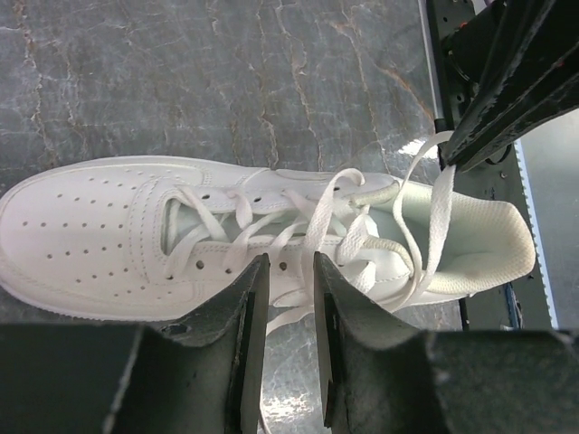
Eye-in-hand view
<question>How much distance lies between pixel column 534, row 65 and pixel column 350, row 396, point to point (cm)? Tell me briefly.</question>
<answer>Best guess: 10.7 cm.</answer>
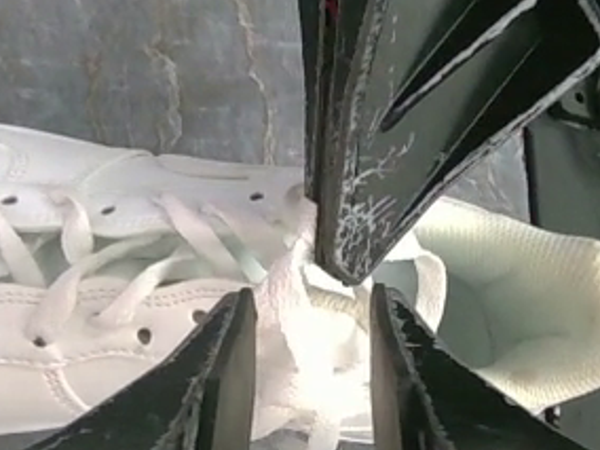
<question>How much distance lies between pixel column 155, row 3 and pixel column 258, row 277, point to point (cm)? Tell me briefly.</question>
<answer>Best guess: 16.9 cm.</answer>
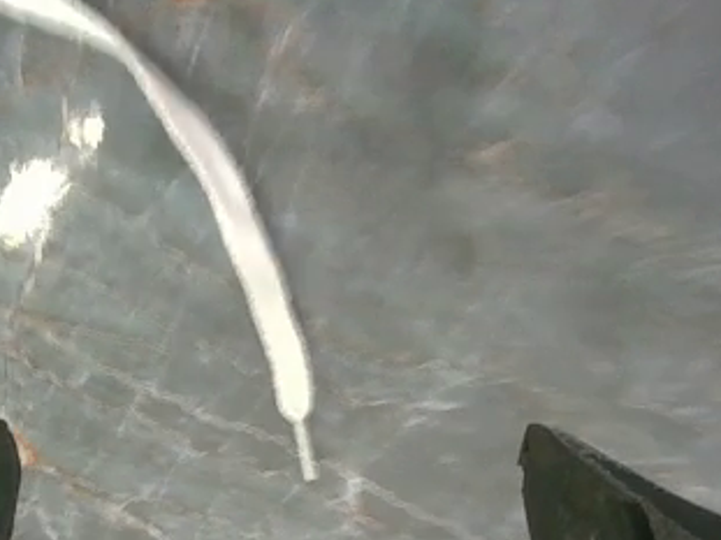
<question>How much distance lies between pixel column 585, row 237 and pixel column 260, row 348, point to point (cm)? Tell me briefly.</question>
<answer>Best guess: 7.7 cm.</answer>
